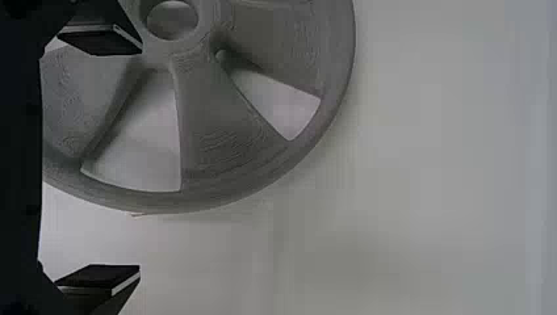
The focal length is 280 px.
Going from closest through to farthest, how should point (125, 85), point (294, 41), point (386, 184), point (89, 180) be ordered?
point (89, 180)
point (125, 85)
point (294, 41)
point (386, 184)

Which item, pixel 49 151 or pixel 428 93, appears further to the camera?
pixel 428 93

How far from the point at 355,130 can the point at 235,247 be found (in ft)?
0.507

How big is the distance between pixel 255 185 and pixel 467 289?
237 mm

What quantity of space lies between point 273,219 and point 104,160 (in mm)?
151

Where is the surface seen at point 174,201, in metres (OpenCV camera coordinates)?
(-0.076, 0.030, 0.202)

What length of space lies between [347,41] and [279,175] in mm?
121

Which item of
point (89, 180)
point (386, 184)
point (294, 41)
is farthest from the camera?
point (386, 184)

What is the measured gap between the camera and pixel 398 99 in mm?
283

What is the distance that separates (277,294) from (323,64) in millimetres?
204

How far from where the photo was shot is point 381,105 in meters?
0.279

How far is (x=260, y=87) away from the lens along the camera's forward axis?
0.847ft

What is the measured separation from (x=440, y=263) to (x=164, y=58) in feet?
1.003

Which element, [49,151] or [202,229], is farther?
[202,229]

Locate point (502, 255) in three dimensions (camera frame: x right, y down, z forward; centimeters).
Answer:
(22.5, 9.6, 28.4)

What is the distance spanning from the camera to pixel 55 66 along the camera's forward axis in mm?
207

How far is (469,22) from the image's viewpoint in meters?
0.301

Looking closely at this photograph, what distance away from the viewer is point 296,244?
255mm

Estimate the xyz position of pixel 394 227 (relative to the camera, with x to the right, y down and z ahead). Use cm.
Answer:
(11.0, 6.5, 27.0)

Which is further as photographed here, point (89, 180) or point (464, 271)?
point (464, 271)

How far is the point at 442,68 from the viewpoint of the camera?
0.292 metres

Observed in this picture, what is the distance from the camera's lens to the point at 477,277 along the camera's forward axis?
278 mm

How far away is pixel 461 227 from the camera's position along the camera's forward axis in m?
0.280
